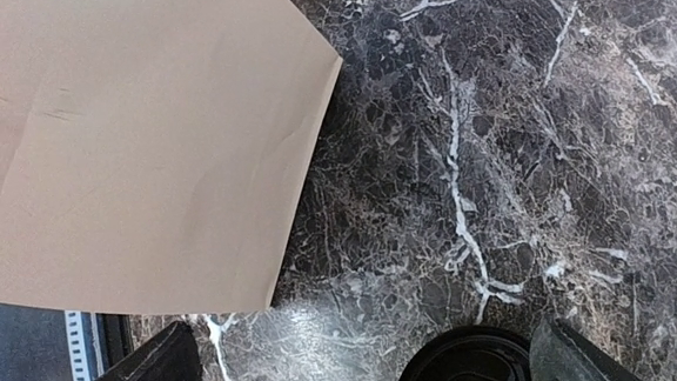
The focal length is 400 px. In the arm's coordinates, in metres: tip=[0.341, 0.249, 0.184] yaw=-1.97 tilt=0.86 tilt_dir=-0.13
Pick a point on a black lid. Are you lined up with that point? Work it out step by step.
Black lid: at (468, 379)
Spot straight below the gripper: (444, 314)
Gap right in the image ≈ 0.017 m
Gap up in the image ≈ -0.037 m
Image right, in the arm's axes = (cos(yaw), sin(yaw)) = (cos(-1.97), sin(-1.97)) = (-0.389, -0.921)
Image up, in the arm's axes = (-sin(yaw), cos(yaw)) = (0.921, -0.389)
Move = gap right × image right + gap up × image up = 0.017 × (-0.389, -0.921) + (-0.037) × (0.921, -0.389) = (-0.041, -0.001) m
New position = tip + move = (0.341, 0.249) + (-0.041, -0.001) = (0.300, 0.248) m
Length of the move = √((-0.041)² + (-0.001)²) = 0.041 m
Lined up (within 0.02 m)? 0.041 ≥ 0.02, so no
